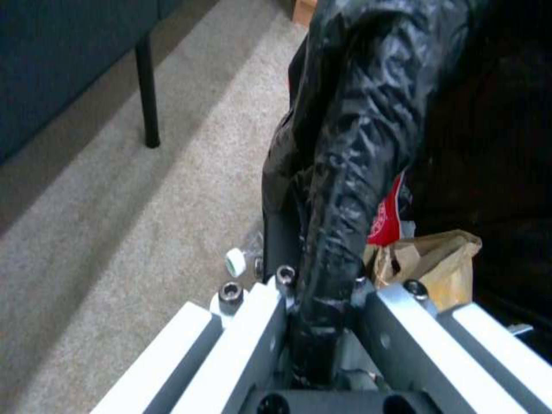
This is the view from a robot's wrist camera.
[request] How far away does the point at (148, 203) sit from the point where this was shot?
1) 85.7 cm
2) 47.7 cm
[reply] 2
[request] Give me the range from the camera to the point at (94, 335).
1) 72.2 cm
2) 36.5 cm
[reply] 2
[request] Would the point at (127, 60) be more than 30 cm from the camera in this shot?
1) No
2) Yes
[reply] 2
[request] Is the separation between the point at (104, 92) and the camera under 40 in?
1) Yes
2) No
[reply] 1
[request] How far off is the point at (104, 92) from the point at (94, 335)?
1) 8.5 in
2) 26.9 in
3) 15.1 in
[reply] 3
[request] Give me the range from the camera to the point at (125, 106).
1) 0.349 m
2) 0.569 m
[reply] 2
